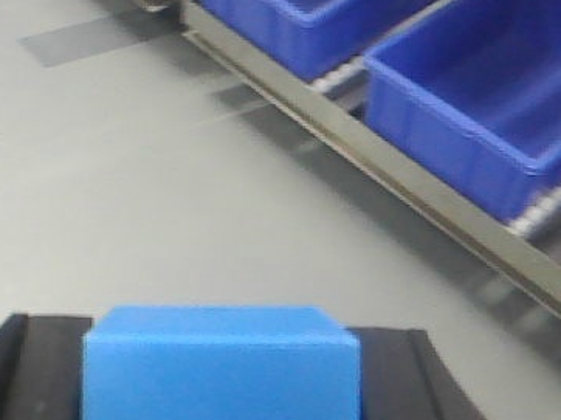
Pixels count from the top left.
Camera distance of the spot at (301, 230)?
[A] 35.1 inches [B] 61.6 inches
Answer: [B]
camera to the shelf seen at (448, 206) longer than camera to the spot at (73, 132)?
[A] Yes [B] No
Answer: [B]
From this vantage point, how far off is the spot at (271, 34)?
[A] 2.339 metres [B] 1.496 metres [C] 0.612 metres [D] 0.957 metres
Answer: [B]
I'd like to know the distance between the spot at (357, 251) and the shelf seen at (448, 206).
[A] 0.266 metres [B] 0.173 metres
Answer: [A]
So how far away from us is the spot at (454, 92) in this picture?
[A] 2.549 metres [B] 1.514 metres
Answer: [B]
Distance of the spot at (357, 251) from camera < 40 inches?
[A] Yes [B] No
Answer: [B]
